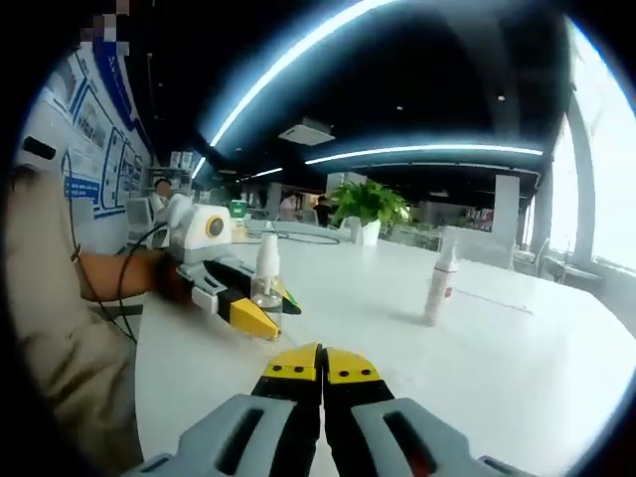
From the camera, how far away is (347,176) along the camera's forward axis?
5283 millimetres

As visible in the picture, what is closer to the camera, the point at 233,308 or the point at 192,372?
the point at 192,372

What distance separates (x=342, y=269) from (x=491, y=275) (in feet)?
1.875

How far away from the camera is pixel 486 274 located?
0.604m

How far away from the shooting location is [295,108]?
302.3 centimetres

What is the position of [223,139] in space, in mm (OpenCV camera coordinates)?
(-2536, -2576, 4223)

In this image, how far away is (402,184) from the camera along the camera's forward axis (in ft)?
16.322

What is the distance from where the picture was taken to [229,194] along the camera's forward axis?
5.162 meters

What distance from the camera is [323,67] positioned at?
1.934m

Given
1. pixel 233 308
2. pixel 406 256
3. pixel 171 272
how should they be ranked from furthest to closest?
pixel 406 256 > pixel 171 272 > pixel 233 308

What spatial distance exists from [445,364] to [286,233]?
1.033 meters

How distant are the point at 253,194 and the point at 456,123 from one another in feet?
16.182

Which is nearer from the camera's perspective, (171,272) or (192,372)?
(192,372)

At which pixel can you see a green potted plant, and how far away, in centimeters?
[368,203], 90.1 centimeters

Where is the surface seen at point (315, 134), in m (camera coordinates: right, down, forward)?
(-0.231, -2.204, 3.793)

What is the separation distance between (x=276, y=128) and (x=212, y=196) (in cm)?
261.7

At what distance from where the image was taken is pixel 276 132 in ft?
12.910

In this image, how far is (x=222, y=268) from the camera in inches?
9.12

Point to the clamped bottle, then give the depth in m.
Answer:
(265, 288), 0.188 m
